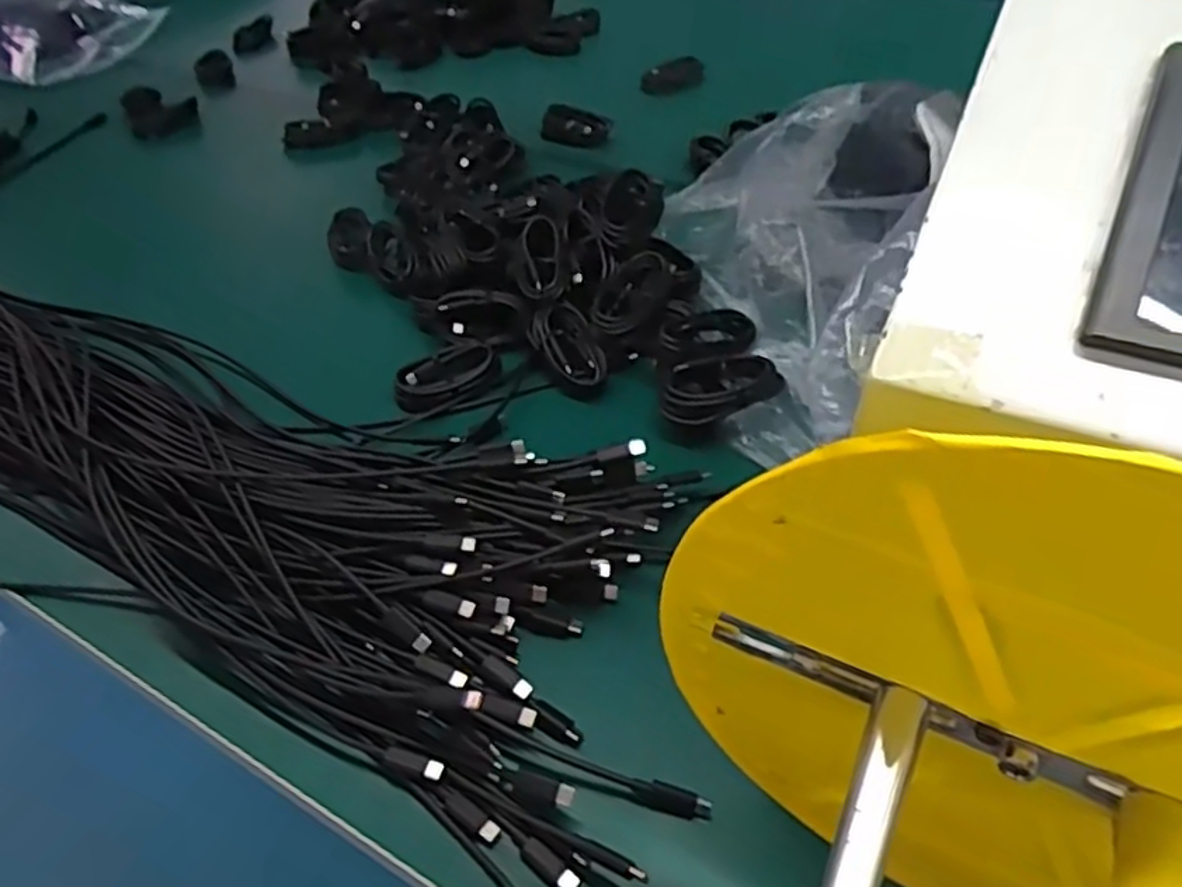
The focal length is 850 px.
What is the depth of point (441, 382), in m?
0.588
